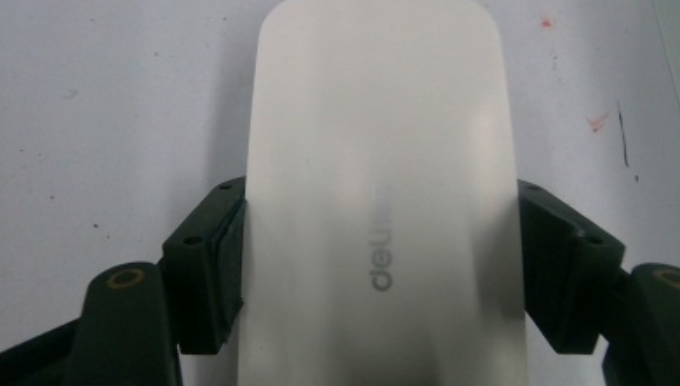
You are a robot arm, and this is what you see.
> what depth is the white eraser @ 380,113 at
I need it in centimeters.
8.1 centimeters from the camera.
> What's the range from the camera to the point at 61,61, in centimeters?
Around 10.5 centimeters.
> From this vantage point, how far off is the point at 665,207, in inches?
Looks like 5.7 inches.
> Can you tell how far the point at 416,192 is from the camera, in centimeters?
I'd say 8.0 centimeters.
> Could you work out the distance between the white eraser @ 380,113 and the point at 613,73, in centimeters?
It's about 12.6 centimeters.
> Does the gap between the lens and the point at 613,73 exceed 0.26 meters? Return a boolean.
False
